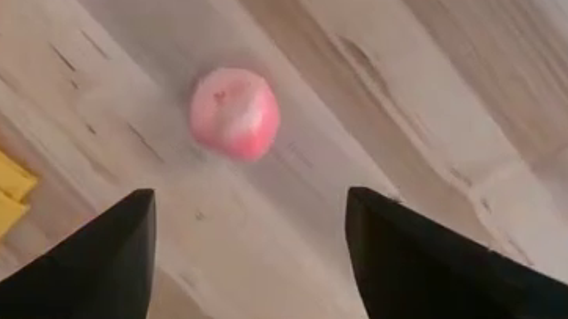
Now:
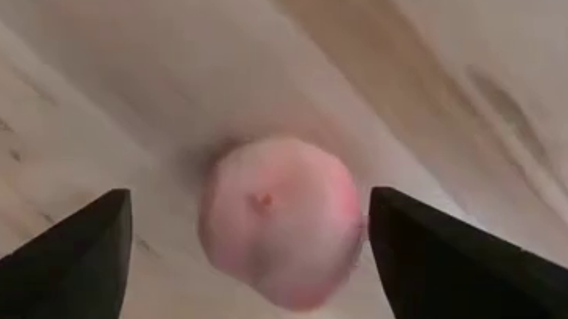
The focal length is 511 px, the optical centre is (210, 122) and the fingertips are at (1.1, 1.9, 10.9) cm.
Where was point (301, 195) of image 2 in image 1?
[241, 94]
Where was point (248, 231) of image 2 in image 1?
[212, 112]
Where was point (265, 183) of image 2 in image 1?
[223, 87]
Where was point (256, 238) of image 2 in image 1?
[216, 115]
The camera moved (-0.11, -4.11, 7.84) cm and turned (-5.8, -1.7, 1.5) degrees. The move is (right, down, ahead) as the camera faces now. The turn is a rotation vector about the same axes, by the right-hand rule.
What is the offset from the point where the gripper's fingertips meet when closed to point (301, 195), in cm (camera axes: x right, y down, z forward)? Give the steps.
In image 1: (241, 94)
Lens distortion: small
Corrected for the turn = (241, 94) rotated by (5.8, 1.7, -1.5) degrees = (255, 41)
Shift in y = 41 - 195 = -154 px
Pixels from centre = 41 - 122 = -81 px
Depth = (focal length * move down - pixels from centre * move ahead) / shift = (511 * (-4.11) - (-81) * 7.84) / (-154) = (-2100.21 - (-635.04)) / (-154) = -1465.17 / (-154) = 9.5 cm
Right of the camera = (x - centre x) * depth / focal length = (301 - 210) * 9.5 / 511 = 1.7 cm
Down from the camera = (y - centre y) * depth / focal length = (195 - 122) * 9.5 / 511 = 1.4 cm
From the fingertips = (right, down, depth) - fingertips = (1.7, 1.4, 9.5) - (1.1, 1.9, 10.9) = (0.6, -0.5, -1.4) cm
If I closed now, would that point be between the fingertips? yes
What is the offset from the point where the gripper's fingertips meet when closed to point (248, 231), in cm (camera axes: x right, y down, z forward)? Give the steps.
In image 1: (212, 112)
Lens distortion: small
Corrected for the turn = (212, 112) rotated by (5.8, 1.7, -1.5) degrees = (226, 60)
Shift in y = 60 - 231 = -171 px
Pixels from centre = 60 - 122 = -62 px
Depth = (focal length * move down - pixels from centre * move ahead) / shift = (511 * (-4.11) - (-62) * 7.84) / (-171) = (-2100.21 - (-486.08)) / (-171) = -1614.13 / (-171) = 9.4 cm
Right of the camera = (x - centre x) * depth / focal length = (248 - 210) * 9.4 / 511 = 0.7 cm
Down from the camera = (y - centre y) * depth / focal length = (231 - 122) * 9.4 / 511 = 2.0 cm
From the fingertips = (right, down, depth) - fingertips = (0.7, 2.0, 9.4) - (1.1, 1.9, 10.9) = (-0.4, 0.1, -1.5) cm
If I closed now, would that point be between the fingertips? yes
